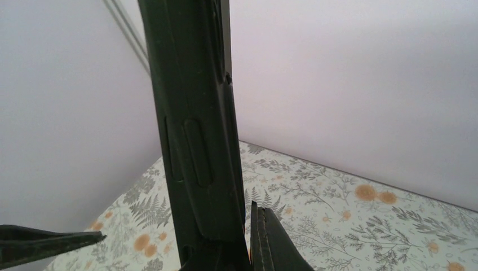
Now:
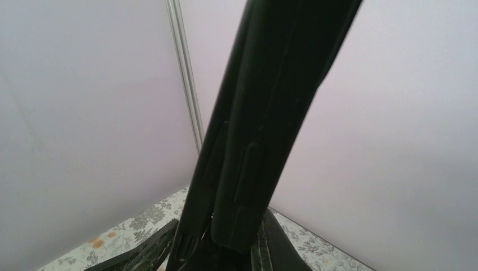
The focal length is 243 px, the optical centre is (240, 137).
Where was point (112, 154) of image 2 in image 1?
[77, 138]
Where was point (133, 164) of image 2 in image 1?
[105, 141]
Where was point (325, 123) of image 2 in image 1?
[286, 40]
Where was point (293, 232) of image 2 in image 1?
[283, 164]
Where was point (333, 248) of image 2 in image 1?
[325, 168]
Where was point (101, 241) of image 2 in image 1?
[101, 224]
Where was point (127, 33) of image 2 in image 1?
out of view
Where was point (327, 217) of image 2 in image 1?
[312, 141]
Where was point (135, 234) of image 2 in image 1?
[131, 208]
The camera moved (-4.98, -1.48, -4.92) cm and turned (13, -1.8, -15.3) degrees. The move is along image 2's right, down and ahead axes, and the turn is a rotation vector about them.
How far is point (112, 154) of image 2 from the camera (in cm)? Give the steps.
Match in image 1: (77, 138)
Lens distortion: small
Without the rotation = (77, 138) rotated by (-13, 1.8, 15.3) degrees = (85, 151)
Disparity in x = 85 − 112 = -27 px
Pixels from centre = 85 − 240 = -155 px
Depth = (focal length × move right − pixels from centre × move ahead) / disparity = (243 × (-4.98) − (-155) × (-4.92)) / (-27) = (-1210.14 − 762.6) / (-27) = -1972.74 / (-27) = 73.1 cm
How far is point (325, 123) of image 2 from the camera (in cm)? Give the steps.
Match in image 1: (286, 40)
Lens distortion: small
Without the rotation = (286, 40) rotated by (-13, 1.8, 15.3) degrees = (307, 114)
Disparity in x = 307 − 325 = -18 px
Pixels from centre = 307 − 240 = 67 px
Depth = (focal length × move right − pixels from centre × move ahead) / disparity = (243 × (-4.98) − 67 × (-4.92)) / (-18) = (-1210.14 − (-329.64)) / (-18) = -880.5 / (-18) = 48.9 cm
